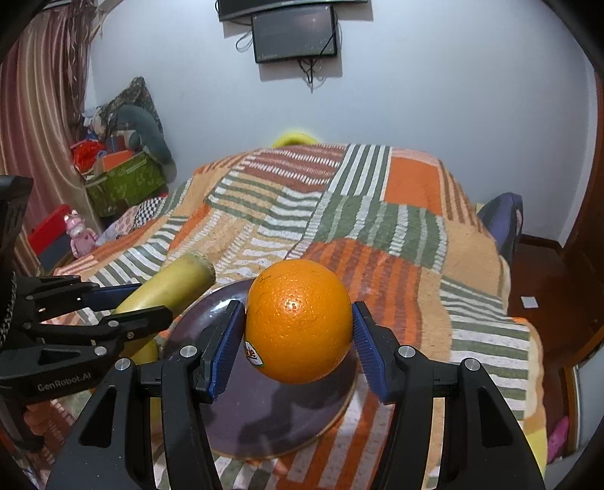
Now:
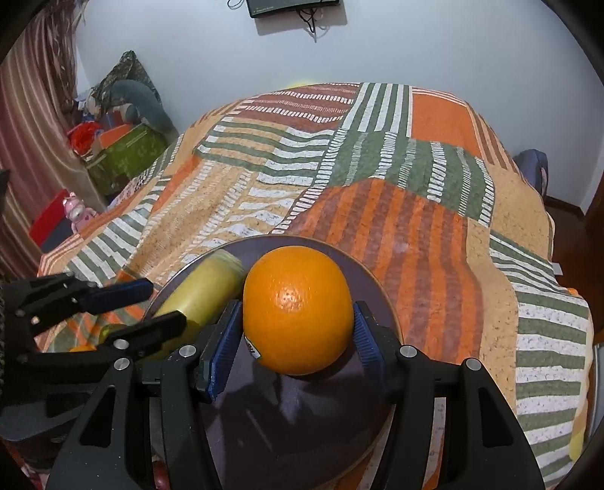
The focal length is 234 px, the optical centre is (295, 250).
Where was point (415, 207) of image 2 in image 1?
[379, 260]
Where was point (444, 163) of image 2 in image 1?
[406, 224]
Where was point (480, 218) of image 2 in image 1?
[433, 266]
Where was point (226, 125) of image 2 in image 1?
[232, 179]
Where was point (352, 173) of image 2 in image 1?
[332, 232]
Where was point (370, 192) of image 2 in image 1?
[344, 248]
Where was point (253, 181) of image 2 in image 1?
[254, 233]
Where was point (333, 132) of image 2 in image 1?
[320, 195]
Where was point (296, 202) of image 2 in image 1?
[289, 254]
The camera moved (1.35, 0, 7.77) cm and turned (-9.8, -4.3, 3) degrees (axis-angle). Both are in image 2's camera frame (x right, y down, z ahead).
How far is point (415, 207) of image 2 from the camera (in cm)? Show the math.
Match in image 1: (379, 260)
Lens distortion: too large to triangulate
Depth ~ 20.8 cm
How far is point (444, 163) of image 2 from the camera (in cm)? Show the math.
Match in image 1: (406, 224)
Lens distortion: too large to triangulate
Depth ~ 20.8 cm
